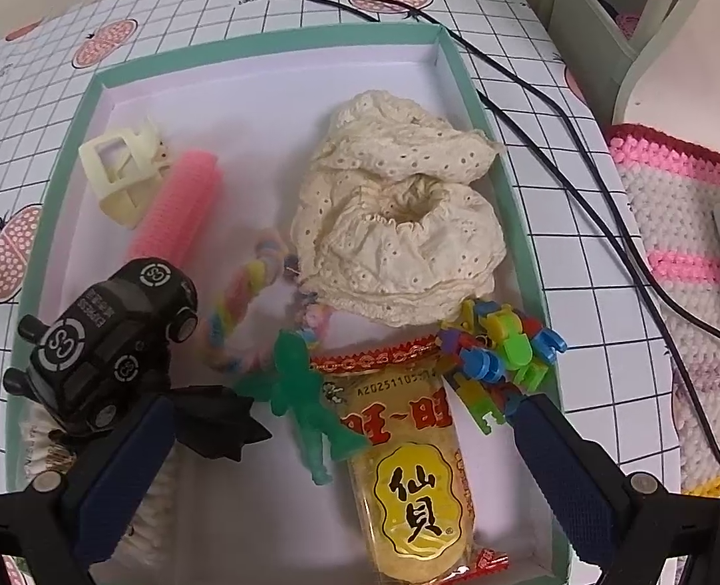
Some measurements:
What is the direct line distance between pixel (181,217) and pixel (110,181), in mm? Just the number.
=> 47
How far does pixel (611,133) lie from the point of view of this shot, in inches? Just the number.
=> 9
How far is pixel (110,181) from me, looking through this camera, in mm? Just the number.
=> 169
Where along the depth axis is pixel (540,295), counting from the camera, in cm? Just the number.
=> 15
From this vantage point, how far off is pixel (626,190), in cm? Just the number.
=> 21
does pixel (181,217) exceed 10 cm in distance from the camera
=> yes
